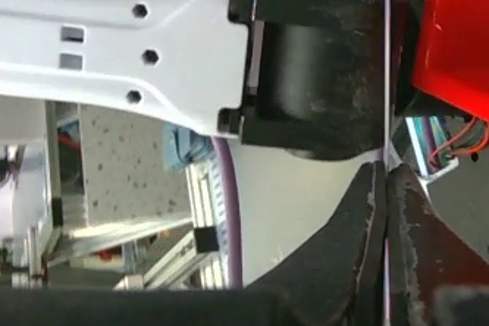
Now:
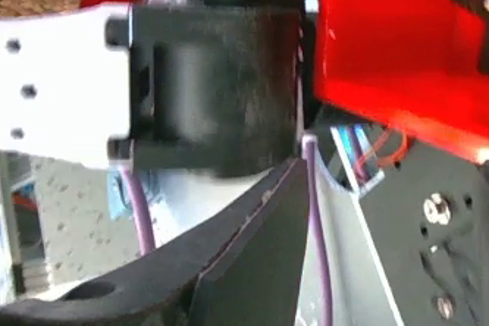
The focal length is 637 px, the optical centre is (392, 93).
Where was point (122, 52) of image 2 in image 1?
[242, 27]
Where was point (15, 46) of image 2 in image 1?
[142, 11]
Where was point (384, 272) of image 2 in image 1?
hidden
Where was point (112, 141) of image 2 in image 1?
[222, 114]
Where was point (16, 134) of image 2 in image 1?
[134, 96]
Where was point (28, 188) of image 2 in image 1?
[72, 126]
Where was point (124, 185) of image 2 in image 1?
[181, 139]
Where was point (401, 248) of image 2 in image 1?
[469, 240]
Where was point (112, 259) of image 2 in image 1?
[146, 203]
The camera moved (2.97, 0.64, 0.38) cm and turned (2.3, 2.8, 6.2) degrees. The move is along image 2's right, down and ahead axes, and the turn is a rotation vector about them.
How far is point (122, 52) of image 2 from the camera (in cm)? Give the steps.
Same point in image 1: (242, 27)
Lens distortion: small
Without the rotation = (242, 27) rotated by (-2.3, -2.8, -6.2) degrees = (204, 70)
Shift in x = 204 - 122 = 82 px
Pixels from centre = 204 - 392 = -188 px
Depth = (focal length * move right - pixels from centre * move ahead) / shift = (637 * 2.97 - (-188) * 0.38) / 82 = (1891.89 - (-71.44)) / 82 = 1963.33 / 82 = 23.9 cm
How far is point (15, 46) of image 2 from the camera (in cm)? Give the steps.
Same point in image 1: (142, 11)
Lens distortion: small
Without the rotation = (142, 11) rotated by (-2.3, -2.8, -6.2) degrees = (100, 65)
Shift in x = 100 - 15 = 85 px
Pixels from centre = 100 - 392 = -292 px
Depth = (focal length * move right - pixels from centre * move ahead) / shift = (637 * 2.97 - (-292) * 0.38) / 85 = (1891.89 - (-110.96)) / 85 = 2002.85 / 85 = 23.6 cm
